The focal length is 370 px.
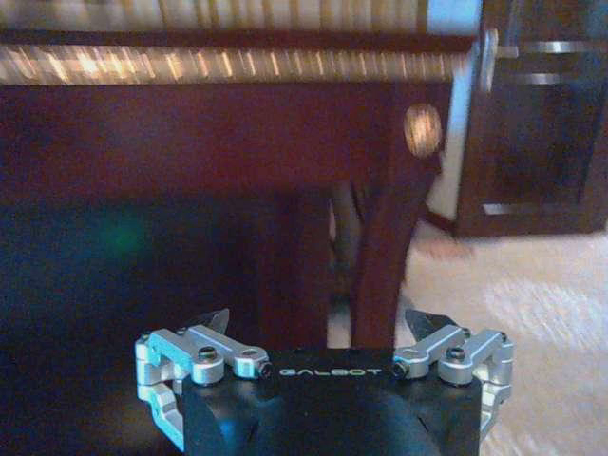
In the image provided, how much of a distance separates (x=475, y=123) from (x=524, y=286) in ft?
2.650

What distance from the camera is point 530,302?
1.403 m

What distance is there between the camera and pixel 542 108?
1791mm

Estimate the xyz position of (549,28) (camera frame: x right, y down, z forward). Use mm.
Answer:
(1127, -919, 1675)

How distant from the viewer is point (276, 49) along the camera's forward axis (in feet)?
1.106

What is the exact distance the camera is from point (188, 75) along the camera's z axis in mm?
330

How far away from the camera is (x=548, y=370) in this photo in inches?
42.04

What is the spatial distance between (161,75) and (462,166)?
6.114 feet

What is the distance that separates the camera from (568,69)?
1.732 meters

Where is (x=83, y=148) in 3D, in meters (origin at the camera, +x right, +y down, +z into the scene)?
(-0.198, -0.074, 0.335)

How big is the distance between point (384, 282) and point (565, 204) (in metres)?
1.945

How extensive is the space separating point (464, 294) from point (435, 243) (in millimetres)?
525

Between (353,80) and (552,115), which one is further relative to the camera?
(552,115)

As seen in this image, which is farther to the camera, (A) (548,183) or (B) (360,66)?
(A) (548,183)

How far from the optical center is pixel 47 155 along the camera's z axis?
33.0 cm

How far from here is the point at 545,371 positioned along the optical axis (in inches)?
41.72

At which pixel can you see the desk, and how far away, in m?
(381, 237), 0.480 m

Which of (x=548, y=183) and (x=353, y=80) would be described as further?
(x=548, y=183)
